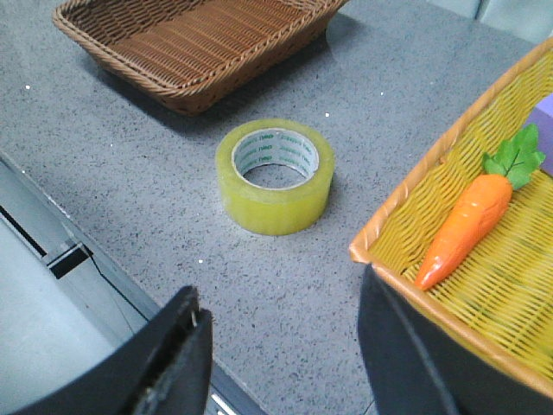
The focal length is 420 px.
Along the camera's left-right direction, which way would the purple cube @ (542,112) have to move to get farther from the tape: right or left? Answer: right
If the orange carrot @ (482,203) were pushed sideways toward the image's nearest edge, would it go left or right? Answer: right
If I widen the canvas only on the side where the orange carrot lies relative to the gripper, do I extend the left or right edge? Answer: right
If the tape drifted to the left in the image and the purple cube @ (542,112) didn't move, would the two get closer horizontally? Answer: no
